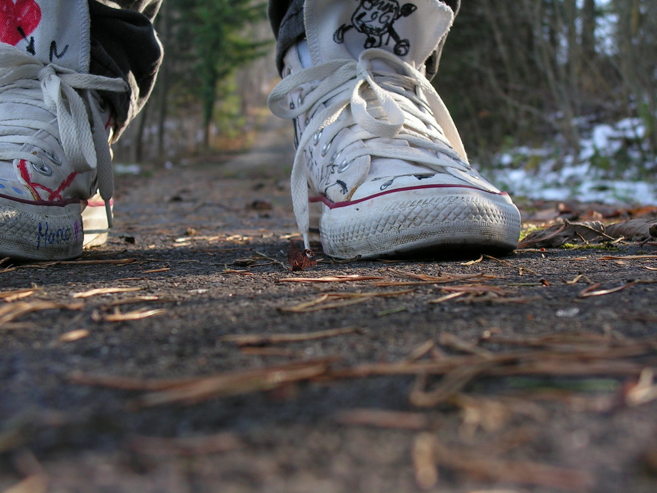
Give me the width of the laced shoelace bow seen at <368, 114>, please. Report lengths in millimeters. About 101 mm
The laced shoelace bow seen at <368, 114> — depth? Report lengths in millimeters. About 456 mm
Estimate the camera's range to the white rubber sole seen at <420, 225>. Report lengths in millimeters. About 408 mm
